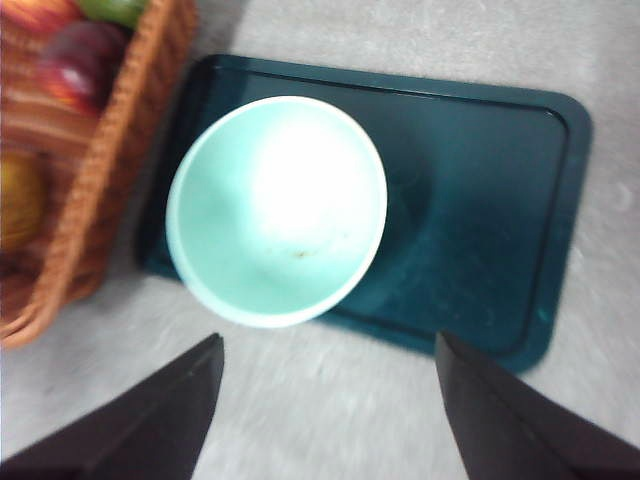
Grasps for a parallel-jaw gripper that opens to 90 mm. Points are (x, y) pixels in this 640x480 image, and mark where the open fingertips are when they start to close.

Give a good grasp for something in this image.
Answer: [[168, 262], [282, 229]]

